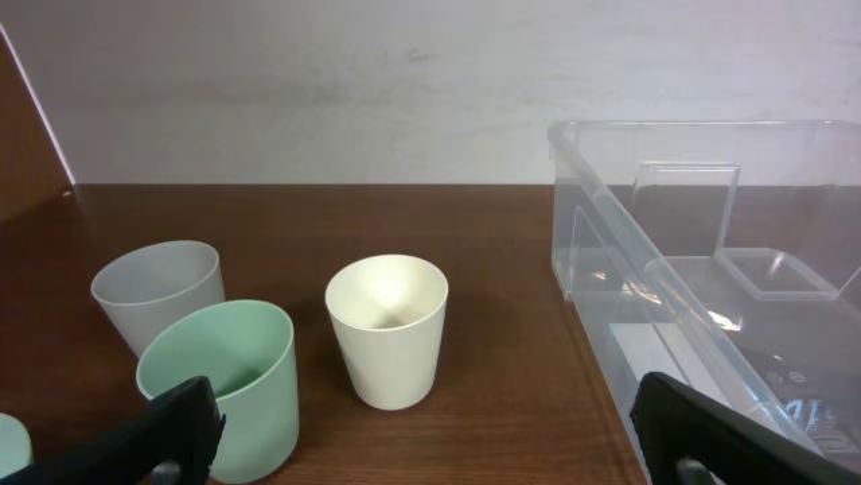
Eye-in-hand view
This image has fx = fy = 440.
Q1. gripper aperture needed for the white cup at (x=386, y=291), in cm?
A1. 6.3

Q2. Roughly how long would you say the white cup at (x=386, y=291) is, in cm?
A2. 10.3

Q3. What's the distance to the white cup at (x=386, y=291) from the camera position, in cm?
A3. 31.5

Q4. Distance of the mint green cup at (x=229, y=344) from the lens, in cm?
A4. 27.0

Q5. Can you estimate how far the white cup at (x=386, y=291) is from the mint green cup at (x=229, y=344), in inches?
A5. 4.2

